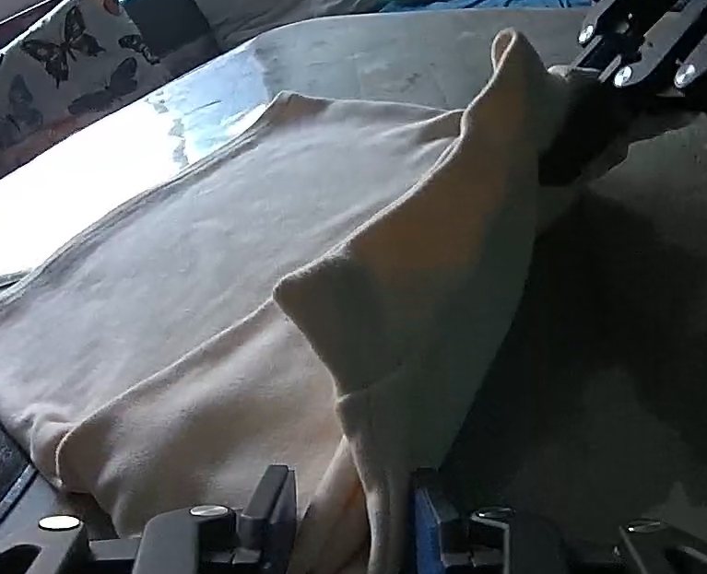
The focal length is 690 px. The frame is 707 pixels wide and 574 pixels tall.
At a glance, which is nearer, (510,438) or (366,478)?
(366,478)

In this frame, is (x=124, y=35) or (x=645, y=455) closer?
(x=645, y=455)

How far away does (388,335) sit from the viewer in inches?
6.38

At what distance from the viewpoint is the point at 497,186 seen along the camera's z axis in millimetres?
191

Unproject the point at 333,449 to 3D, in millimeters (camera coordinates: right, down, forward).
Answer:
(-5, 43, 177)

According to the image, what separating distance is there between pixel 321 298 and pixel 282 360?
6.6 cm

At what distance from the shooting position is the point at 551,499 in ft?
0.556

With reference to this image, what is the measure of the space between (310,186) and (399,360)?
0.209m

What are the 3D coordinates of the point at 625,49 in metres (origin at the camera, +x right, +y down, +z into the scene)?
(0.098, -0.087, 0.224)

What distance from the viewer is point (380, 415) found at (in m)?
0.154

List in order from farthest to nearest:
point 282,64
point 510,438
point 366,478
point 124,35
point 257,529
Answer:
point 124,35
point 282,64
point 510,438
point 366,478
point 257,529

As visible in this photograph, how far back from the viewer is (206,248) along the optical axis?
33.0 centimetres

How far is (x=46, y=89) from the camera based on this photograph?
1.792m

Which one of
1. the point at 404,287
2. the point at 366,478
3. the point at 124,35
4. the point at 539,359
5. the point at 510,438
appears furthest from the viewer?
the point at 124,35

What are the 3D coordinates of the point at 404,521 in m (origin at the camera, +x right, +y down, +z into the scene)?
(0.011, 0.050, 0.142)

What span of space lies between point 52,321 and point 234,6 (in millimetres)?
2136

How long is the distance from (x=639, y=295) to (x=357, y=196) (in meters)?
0.150

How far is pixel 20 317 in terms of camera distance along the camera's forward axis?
33.7cm

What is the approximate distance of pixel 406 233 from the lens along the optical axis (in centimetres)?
17.2

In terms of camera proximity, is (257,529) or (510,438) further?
(510,438)

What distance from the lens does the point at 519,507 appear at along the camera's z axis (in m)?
0.170

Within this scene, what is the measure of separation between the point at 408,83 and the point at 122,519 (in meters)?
0.387

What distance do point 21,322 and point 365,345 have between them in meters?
0.248
